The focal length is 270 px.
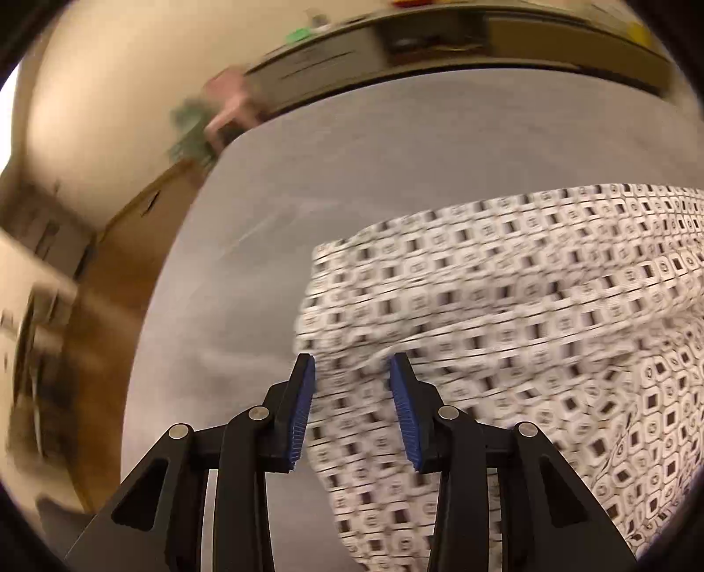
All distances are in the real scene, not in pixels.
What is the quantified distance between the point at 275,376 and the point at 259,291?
0.237 ft

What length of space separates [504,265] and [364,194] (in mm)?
126

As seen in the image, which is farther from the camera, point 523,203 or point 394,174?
point 394,174

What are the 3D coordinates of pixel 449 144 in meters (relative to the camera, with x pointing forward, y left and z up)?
(0.202, -0.087, 0.131)

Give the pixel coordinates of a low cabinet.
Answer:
[440, 34]

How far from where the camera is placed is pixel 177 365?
0.22m

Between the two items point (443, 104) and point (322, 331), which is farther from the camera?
point (443, 104)

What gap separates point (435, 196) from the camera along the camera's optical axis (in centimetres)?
18.4

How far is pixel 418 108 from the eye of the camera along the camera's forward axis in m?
0.24

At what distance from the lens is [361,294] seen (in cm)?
16.9

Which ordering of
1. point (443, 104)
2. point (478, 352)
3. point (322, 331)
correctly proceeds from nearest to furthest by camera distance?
1. point (478, 352)
2. point (322, 331)
3. point (443, 104)

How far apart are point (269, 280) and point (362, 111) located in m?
0.24

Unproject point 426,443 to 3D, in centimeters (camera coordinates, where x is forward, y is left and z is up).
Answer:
(6.7, -2.2, -4.3)

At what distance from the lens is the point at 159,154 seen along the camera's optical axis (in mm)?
1910

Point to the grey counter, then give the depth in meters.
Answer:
[396,154], 0.220 meters

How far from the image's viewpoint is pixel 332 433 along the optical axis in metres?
0.14

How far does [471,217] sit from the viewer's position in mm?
165

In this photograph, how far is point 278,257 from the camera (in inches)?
8.65

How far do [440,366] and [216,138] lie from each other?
1.93 meters
